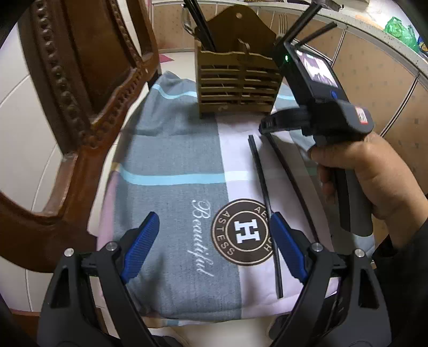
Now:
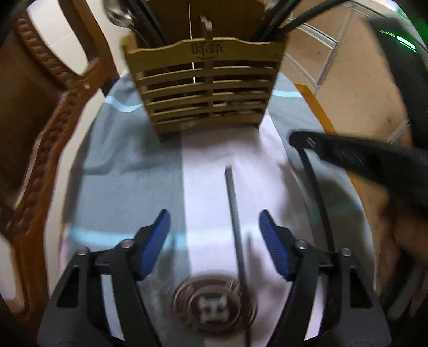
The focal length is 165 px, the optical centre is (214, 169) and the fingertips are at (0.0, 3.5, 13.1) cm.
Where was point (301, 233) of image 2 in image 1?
[303, 181]
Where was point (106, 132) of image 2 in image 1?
[155, 109]
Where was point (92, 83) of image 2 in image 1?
[149, 70]
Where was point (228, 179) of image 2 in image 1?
[251, 142]
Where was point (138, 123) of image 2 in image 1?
[182, 105]
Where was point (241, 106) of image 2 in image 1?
[259, 98]
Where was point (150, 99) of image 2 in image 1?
[202, 85]
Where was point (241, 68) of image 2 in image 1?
[261, 73]
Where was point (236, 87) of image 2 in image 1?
[257, 84]
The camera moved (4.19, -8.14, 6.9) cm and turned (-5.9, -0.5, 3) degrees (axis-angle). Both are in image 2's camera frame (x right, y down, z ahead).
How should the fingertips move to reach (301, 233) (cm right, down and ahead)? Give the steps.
Same point in image 1: (303, 181)
Lens distortion: too large to triangulate
Depth by eye ≈ 14.8 cm
Right of the camera ≈ 9.3 cm
Down from the camera ≈ 6.8 cm
Offset = (right, down, depth) - fingertips = (9.3, 6.8, 14.8) - (0.0, 3.5, 13.1) = (9.3, 3.3, 1.7) cm
Between the fingers? no
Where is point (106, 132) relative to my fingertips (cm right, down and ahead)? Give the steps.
Same point in image 1: (155, 109)
Lens distortion: too large to triangulate
Depth by eye ≈ 19.9 cm
Right of the camera ≈ -15.7 cm
Down from the camera ≈ -5.4 cm
Offset = (right, down, depth) - fingertips = (-15.7, -5.4, 19.9) - (0.0, 3.5, 13.1) = (-15.7, -8.9, 6.8) cm
Between the fingers? no
